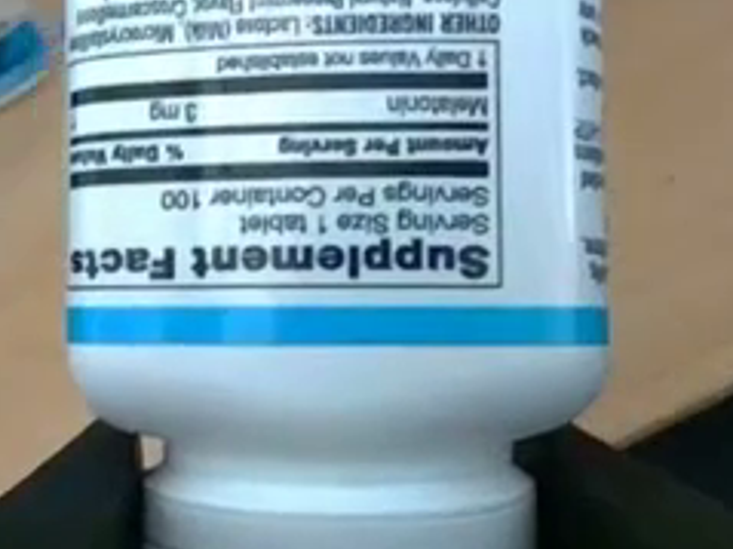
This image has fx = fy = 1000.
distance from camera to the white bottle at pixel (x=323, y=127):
8.0 cm.
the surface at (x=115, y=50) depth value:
8.4 cm.
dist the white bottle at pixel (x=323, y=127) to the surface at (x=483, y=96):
1.3 cm.
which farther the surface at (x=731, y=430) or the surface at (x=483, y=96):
The surface at (x=731, y=430).
